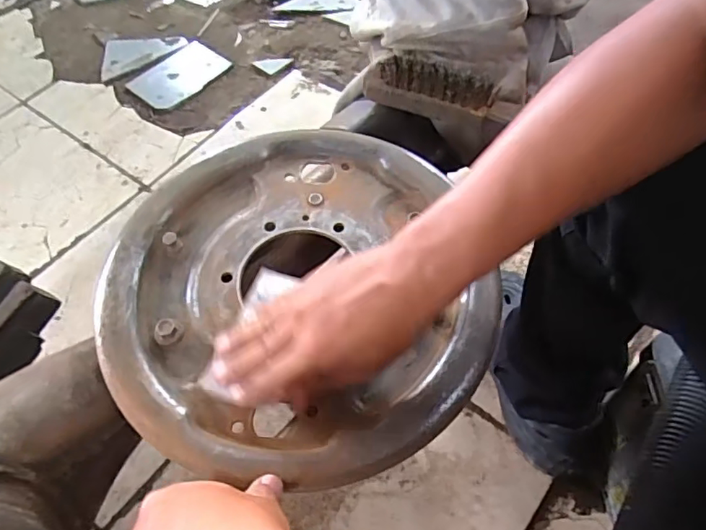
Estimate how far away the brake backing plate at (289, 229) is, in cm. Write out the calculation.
Edge pixels: (94, 303), (502, 303)
Actual size ≈ 31.1 cm
Apparent size = 502 - 94 = 408 px
Focal length ≈ 550 px
Depth = focal length × actual size / apparent size = 550 × 31.1 / 408 = 41.9 cm
